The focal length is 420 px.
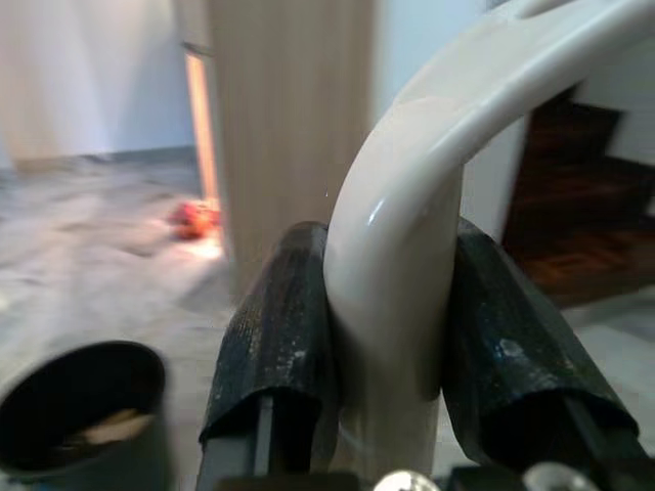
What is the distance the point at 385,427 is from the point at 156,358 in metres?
0.879

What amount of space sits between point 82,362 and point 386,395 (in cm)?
98.9

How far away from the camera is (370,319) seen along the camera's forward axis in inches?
2.48

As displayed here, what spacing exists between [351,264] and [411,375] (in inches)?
0.93

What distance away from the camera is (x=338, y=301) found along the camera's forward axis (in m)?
0.065

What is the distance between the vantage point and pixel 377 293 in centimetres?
6.1

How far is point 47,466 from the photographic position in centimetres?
83.6

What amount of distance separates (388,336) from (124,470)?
98.9 cm

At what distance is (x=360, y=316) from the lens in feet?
0.208

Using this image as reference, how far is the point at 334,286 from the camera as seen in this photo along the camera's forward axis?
6.5 centimetres

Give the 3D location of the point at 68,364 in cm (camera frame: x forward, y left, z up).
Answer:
(85.4, 53.7, -26.0)

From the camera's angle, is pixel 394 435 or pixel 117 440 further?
pixel 117 440

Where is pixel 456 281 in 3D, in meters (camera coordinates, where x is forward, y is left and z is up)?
(0.068, -0.021, -0.007)

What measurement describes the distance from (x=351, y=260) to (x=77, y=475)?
1013 millimetres

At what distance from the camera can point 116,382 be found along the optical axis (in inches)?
35.67

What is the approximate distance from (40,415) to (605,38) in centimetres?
105.0

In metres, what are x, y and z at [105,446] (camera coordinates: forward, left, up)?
(0.822, 0.441, -0.413)

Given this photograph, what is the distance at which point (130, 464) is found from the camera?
0.836 m

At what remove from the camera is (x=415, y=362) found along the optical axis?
0.223 feet
